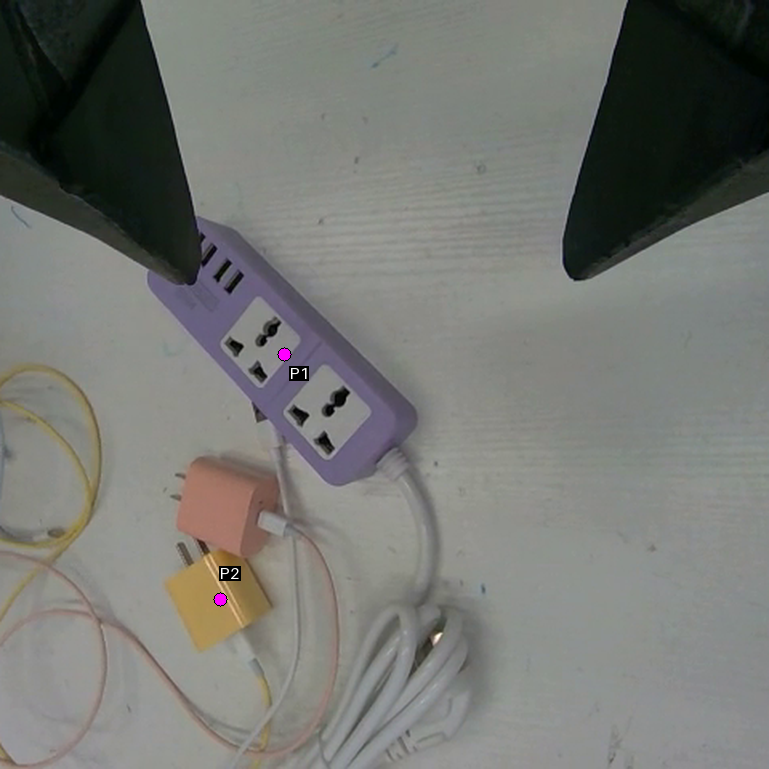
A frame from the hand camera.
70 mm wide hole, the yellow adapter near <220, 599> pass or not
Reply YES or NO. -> YES
